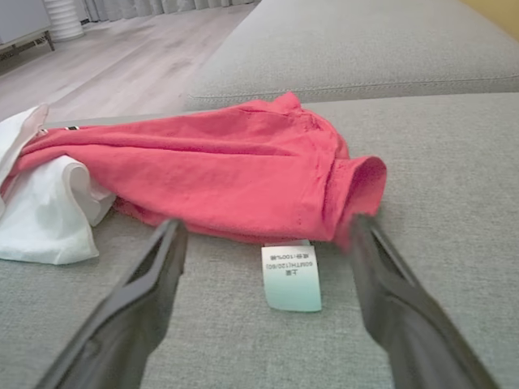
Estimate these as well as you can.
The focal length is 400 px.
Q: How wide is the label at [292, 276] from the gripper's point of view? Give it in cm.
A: 2.6
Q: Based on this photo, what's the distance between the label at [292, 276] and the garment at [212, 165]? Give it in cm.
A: 9.5
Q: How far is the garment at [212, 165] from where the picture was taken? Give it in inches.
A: 9.7
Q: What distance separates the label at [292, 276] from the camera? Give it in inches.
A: 7.2
